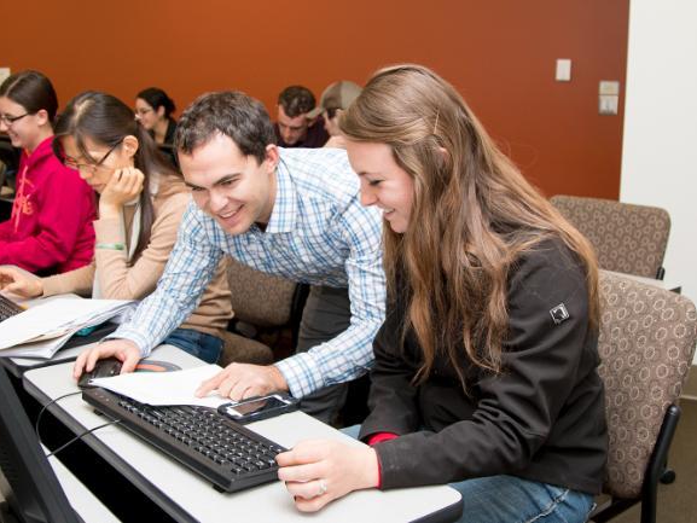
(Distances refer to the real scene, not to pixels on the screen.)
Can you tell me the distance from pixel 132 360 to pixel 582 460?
881 millimetres

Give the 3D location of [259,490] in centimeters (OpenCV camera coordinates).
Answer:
(-12, 32, 108)

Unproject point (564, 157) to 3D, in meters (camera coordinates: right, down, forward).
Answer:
(1.20, -0.58, 4.41)

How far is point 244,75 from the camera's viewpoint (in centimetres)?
579

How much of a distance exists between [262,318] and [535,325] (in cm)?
151

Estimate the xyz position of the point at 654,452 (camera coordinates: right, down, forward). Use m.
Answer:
(0.53, 0.33, 1.37)

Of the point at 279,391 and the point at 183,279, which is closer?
the point at 279,391

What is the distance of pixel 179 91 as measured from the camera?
6159mm

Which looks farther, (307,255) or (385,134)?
(307,255)

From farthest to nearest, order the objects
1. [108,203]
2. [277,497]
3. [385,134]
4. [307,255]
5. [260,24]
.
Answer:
[260,24] > [108,203] > [307,255] > [385,134] > [277,497]

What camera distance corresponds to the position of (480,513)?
1.25 meters

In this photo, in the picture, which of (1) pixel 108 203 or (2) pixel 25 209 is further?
(2) pixel 25 209

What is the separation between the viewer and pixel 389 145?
1.28 metres

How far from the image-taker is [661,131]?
329 cm

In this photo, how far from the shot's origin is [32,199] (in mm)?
2679

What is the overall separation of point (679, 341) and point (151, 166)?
1462mm

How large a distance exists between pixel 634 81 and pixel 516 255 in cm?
239

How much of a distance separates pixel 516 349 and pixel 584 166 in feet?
11.0

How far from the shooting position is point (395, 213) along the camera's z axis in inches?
52.4

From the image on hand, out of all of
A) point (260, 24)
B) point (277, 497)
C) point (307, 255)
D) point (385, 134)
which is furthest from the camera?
point (260, 24)

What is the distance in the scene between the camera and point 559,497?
4.22 ft

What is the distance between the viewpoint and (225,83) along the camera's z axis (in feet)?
19.4

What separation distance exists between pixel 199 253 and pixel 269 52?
4.06 metres
